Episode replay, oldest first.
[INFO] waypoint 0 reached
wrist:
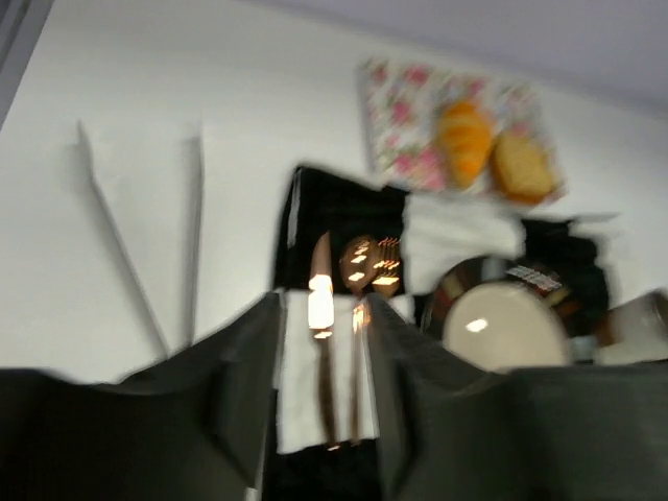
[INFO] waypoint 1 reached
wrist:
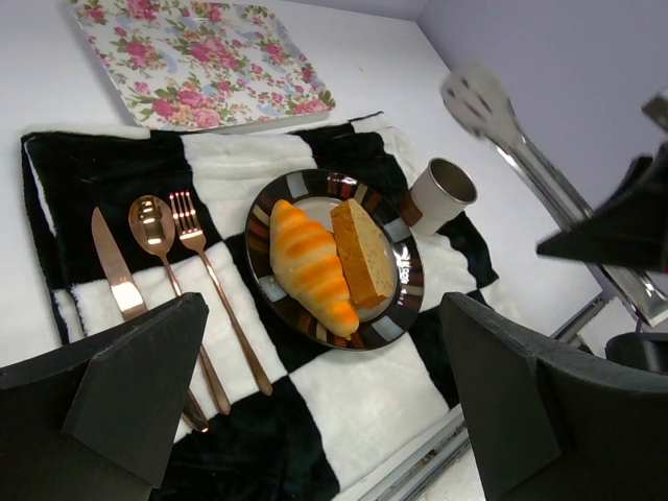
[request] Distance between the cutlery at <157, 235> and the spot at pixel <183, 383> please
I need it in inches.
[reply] 11 inches
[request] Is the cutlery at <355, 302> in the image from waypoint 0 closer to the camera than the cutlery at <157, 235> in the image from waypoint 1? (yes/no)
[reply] no
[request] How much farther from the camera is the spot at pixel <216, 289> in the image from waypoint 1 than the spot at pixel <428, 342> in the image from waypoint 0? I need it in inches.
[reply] 11 inches
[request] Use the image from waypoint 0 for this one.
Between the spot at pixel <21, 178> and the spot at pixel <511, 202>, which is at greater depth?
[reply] the spot at pixel <511, 202>
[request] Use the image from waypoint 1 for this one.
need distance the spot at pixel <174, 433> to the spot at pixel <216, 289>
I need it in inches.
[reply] 11 inches
